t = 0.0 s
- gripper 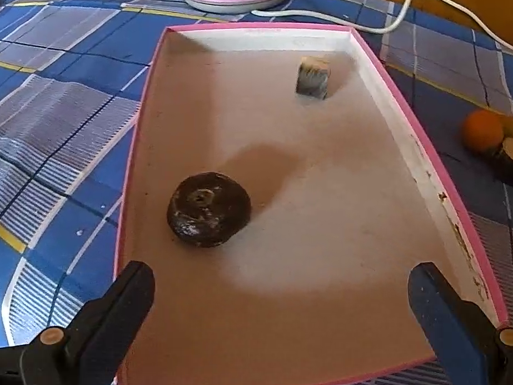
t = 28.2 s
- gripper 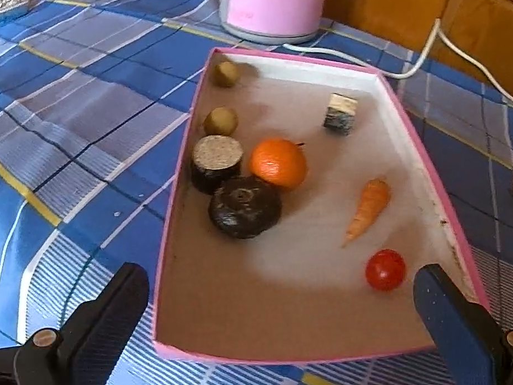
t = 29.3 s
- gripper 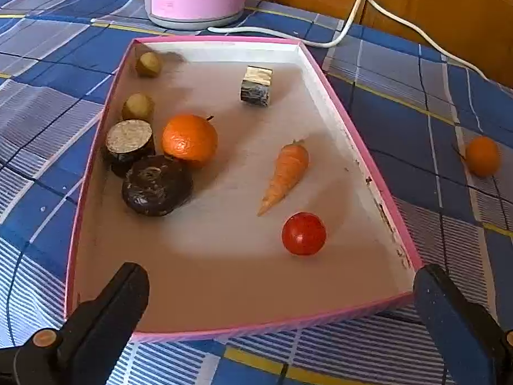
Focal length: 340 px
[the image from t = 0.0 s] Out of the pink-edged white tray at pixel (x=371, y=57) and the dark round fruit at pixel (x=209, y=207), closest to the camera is the dark round fruit.
